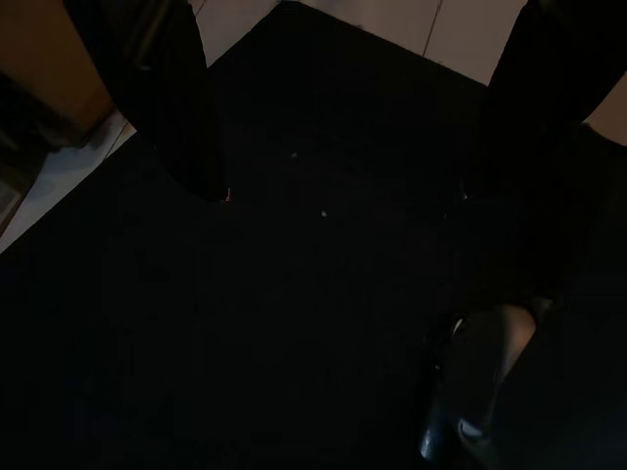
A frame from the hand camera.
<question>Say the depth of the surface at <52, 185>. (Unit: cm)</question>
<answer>73.9</answer>
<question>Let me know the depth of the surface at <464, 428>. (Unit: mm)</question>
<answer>259</answer>
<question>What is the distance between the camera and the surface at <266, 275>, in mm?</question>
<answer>524</answer>
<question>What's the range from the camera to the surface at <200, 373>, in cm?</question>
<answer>48.1</answer>
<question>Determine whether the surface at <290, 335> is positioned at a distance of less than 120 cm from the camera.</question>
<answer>Yes</answer>
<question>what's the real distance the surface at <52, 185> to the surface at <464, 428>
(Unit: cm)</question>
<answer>78.8</answer>
